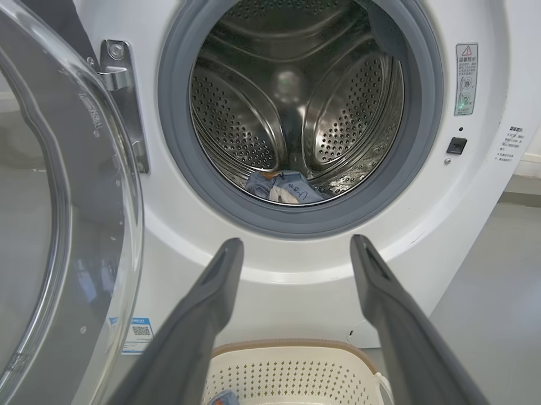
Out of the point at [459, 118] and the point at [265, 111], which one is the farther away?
Of the point at [459, 118] and the point at [265, 111], the one farther from the camera is the point at [265, 111].
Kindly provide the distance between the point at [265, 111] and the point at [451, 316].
The point at [265, 111] and the point at [451, 316] are 0.641 m apart.
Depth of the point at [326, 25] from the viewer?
From where the picture was taken, the point at [326, 25] is about 0.493 m away.
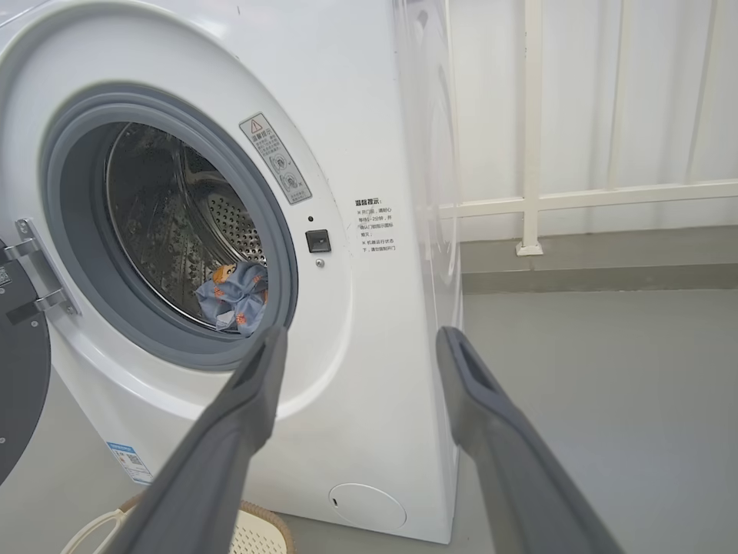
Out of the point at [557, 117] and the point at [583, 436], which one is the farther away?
Of the point at [557, 117] and the point at [583, 436], the one farther from the camera is the point at [557, 117].
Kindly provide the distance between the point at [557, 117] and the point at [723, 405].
The point at [557, 117] and the point at [723, 405] are 0.663 m apart.
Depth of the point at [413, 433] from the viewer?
From where the picture was taken, the point at [413, 433] is about 0.388 m away.
